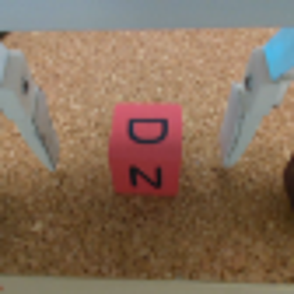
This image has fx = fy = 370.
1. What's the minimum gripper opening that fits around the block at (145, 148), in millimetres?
around 33 mm
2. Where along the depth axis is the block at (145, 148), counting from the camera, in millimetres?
around 174 mm
